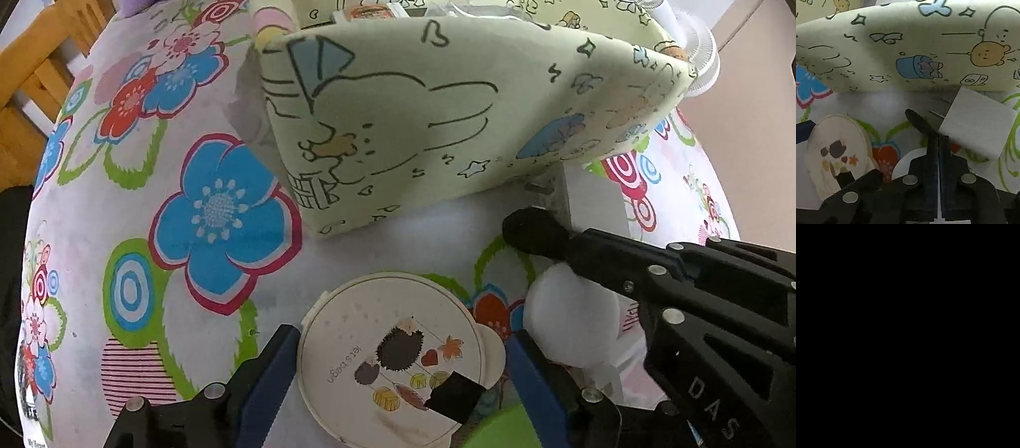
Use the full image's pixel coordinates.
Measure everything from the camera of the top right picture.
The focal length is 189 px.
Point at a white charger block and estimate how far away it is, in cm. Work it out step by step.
Location: (976, 125)
Edge pixels: (966, 148), (990, 98)
Apparent size = sqrt((990 - 966)^2 + (148 - 98)^2) = 55 px
Physical size ≈ 3.8 cm
Distance from the camera = focal length * physical size / apparent size = 189 * 3.8 / 55 = 13.1 cm
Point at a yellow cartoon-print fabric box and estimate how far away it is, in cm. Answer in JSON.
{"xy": [938, 46], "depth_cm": 8.8}
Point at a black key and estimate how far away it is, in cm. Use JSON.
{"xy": [918, 120], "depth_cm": 14.7}
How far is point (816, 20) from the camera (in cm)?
7.3
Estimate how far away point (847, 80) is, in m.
0.13
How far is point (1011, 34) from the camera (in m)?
0.07
